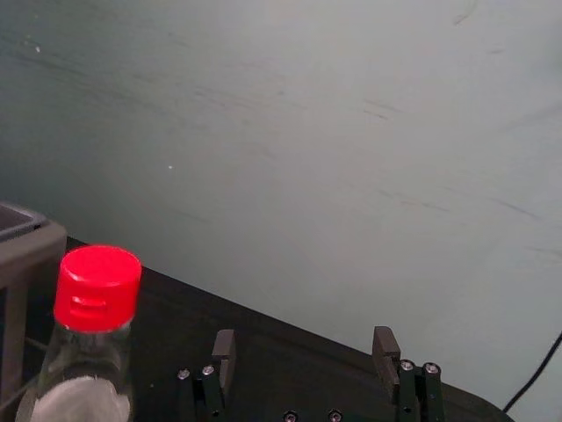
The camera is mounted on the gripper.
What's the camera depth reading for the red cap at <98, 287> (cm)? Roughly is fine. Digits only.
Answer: 12
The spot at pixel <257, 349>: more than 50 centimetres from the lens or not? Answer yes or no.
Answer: no
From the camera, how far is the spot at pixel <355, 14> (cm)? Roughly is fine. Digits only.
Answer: 57
